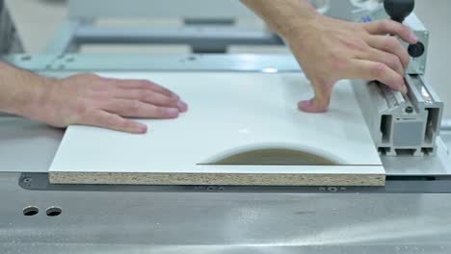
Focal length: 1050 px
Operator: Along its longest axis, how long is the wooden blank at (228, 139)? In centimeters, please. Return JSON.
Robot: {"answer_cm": 42}
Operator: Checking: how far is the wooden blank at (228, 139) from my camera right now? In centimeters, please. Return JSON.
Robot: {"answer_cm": 143}
